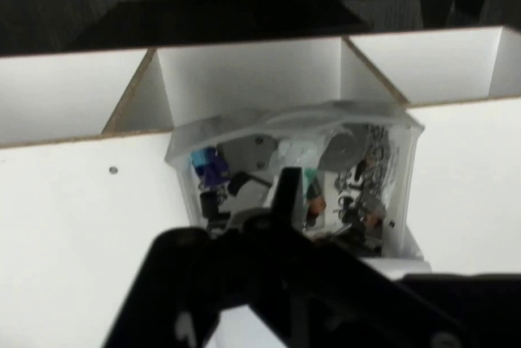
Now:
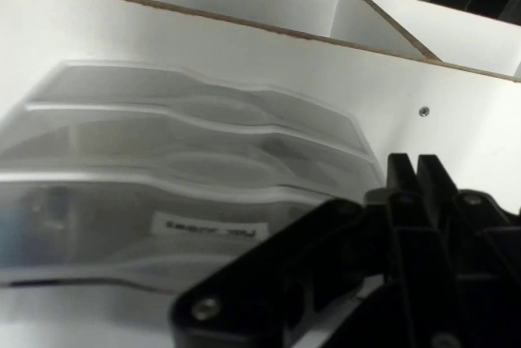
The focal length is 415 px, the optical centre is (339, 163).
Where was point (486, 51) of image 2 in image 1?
[464, 59]
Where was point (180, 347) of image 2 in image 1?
on the gripper
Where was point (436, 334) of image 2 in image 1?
on the gripper
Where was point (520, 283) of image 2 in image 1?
on the gripper
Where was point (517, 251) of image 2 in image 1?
on the gripper
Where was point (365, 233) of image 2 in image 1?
on the gripper
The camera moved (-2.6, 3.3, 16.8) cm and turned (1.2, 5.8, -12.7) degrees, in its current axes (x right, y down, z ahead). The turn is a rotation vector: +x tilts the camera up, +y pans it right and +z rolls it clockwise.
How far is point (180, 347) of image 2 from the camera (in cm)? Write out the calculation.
Same point in image 1: it moves with the camera, so can't triangulate
Estimated depth ≈ 7.5 cm
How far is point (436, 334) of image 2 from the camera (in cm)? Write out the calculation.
Same point in image 1: it moves with the camera, so can't triangulate
Estimated depth ≈ 6.9 cm
